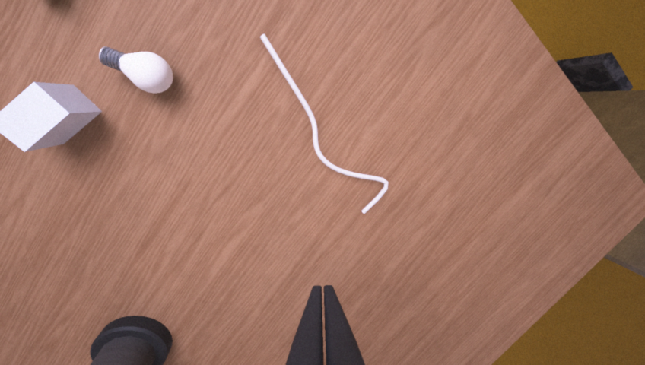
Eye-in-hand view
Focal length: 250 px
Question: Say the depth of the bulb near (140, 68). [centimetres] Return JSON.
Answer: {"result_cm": 22.0}

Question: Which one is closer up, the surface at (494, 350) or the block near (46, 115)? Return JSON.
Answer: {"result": "block near (46, 115)"}

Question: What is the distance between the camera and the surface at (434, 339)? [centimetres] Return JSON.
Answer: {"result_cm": 44.0}

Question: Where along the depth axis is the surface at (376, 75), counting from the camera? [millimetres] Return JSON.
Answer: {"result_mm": 288}

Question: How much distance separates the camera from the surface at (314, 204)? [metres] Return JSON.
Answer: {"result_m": 0.325}

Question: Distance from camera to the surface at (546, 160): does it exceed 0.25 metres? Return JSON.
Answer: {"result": true}

